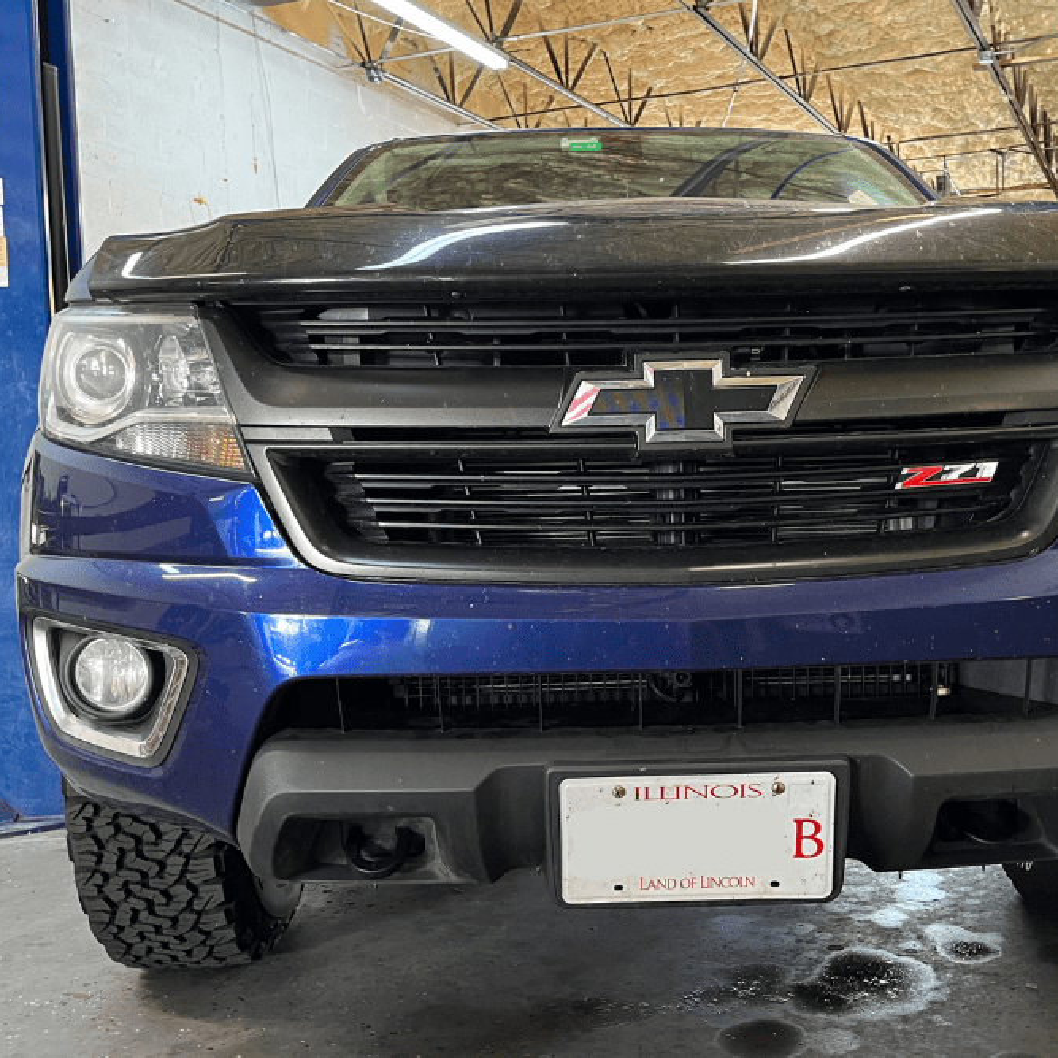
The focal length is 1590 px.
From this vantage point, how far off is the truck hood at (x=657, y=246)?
2.12m
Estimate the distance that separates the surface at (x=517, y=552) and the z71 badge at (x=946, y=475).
0.59m
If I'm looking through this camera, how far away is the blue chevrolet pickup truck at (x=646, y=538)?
2.15m
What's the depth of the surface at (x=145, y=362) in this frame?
2.20m
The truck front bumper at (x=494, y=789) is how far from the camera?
2.06m
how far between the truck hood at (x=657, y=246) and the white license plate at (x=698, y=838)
0.78m
